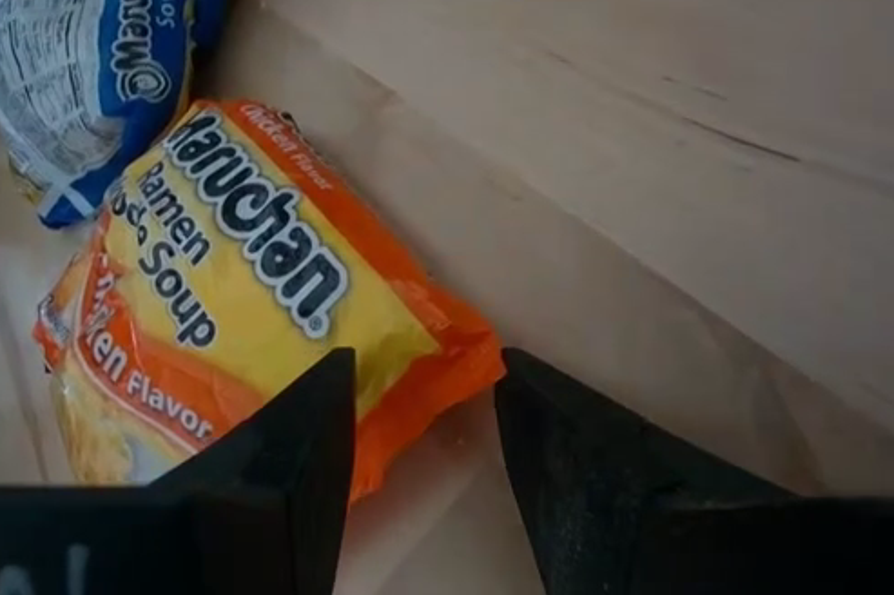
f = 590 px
Prompt: Would you say the red-yellow packet seen at (x=240, y=273) is left or right of the gripper?
Response: My answer: left.

Prompt: By how much should the gripper move forward to bring its tips level with the red-yellow packet seen at (x=240, y=273) (metres)?
Response: Approx. 0.017 metres.

